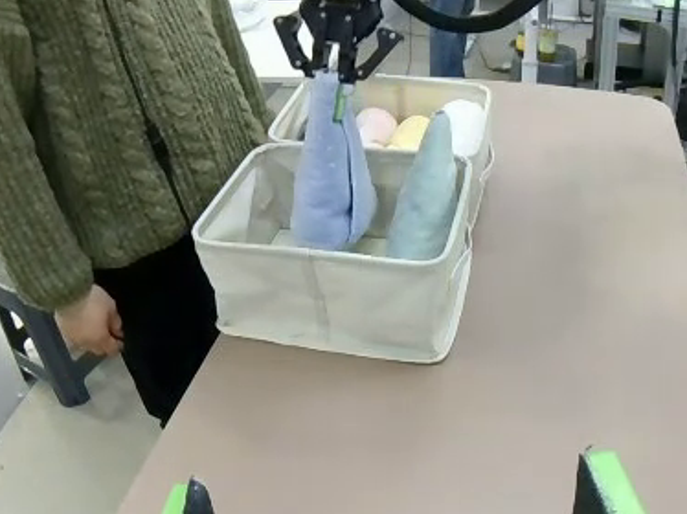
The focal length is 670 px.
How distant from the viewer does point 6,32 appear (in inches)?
22.24

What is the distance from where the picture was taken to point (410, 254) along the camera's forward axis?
2.291 feet

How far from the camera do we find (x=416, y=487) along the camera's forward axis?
23.71 inches

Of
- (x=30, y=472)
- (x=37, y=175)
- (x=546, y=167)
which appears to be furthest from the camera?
(x=30, y=472)

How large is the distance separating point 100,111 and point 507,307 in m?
0.529

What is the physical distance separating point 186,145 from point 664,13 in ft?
6.617

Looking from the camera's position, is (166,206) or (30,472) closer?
(166,206)

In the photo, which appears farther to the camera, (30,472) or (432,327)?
(30,472)

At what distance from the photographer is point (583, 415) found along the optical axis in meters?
0.675

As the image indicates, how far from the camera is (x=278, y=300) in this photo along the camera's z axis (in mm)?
707

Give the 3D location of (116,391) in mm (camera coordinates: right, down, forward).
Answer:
(-642, 379, 1787)

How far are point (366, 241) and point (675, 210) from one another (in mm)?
528

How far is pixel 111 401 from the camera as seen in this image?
5.781 feet

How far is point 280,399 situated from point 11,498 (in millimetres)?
1216

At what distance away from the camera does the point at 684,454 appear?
2.070 ft

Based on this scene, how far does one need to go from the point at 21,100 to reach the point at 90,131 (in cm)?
8.7

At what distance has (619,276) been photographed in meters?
0.859

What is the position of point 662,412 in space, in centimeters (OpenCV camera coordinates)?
(35.9, 16.8, 67.6)

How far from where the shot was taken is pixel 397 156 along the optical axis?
0.809m

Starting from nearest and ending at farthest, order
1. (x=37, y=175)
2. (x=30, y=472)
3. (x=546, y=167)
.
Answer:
(x=37, y=175), (x=546, y=167), (x=30, y=472)

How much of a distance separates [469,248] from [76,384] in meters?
1.307

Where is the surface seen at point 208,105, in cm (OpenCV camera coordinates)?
(-16.0, -18.3, 77.5)
